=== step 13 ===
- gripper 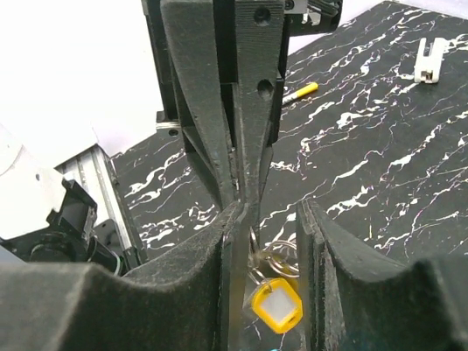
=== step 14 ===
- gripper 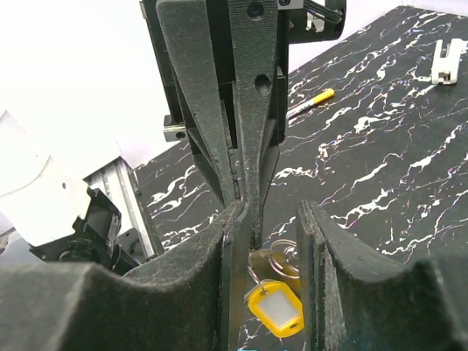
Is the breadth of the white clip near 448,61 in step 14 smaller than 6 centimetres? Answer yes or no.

Yes.

